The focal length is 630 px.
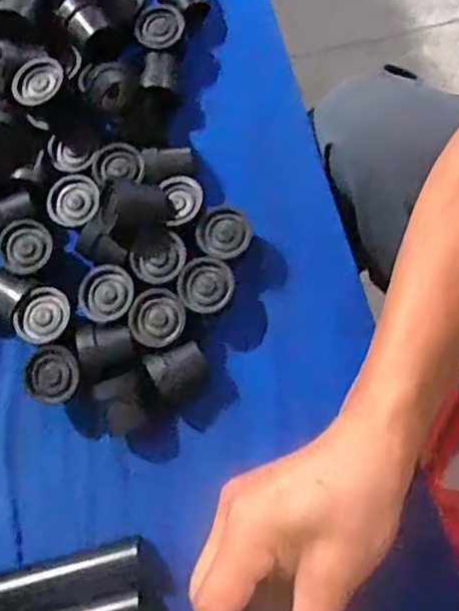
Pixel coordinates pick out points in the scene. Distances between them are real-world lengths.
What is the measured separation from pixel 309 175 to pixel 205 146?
0.249 feet

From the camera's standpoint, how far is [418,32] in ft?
3.89

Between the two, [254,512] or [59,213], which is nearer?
[254,512]

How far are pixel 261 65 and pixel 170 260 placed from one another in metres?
0.17

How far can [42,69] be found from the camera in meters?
0.39

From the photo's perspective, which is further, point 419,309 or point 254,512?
point 419,309

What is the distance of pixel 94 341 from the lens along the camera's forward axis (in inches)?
15.62

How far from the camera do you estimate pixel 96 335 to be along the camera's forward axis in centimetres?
39.9

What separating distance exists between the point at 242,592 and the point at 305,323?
0.17m

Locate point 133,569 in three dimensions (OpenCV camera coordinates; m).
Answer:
(-0.055, 0.149, 0.380)

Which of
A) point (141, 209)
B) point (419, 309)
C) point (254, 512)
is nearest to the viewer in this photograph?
point (254, 512)

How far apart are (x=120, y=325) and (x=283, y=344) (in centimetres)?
10.7

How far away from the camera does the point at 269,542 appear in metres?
0.31

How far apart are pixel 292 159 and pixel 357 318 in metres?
0.12

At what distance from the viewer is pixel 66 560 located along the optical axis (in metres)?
0.39

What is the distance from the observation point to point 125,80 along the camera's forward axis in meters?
0.41

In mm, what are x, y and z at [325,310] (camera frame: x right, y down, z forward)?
(64, 2, 422)

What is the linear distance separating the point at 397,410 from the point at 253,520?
92 mm

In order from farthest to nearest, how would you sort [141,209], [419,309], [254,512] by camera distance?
[141,209] → [419,309] → [254,512]

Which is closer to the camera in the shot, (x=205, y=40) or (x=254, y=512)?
(x=254, y=512)

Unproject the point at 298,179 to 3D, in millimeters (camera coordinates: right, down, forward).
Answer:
(48, -88, 430)

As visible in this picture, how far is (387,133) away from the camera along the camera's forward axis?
16.32 inches

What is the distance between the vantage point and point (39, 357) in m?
0.40
